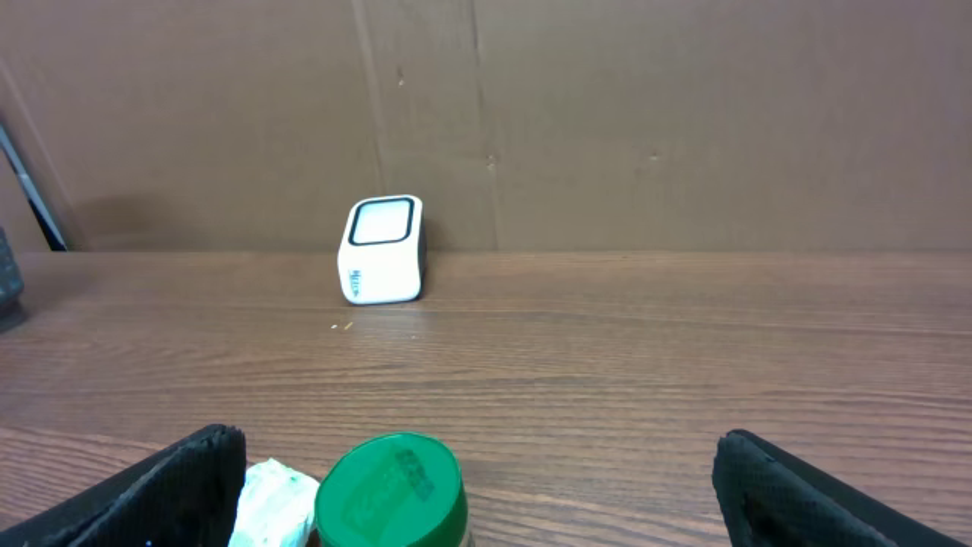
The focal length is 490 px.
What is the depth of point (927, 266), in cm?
50.0
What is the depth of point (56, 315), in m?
0.625
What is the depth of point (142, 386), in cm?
45.7
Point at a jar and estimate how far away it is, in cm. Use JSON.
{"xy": [389, 502], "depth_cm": 21.2}
